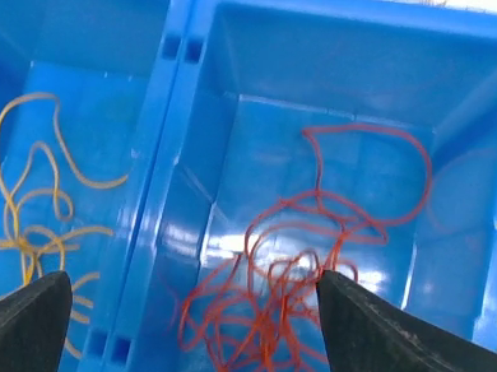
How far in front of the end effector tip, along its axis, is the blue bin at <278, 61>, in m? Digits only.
0.155
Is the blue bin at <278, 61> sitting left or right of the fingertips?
right
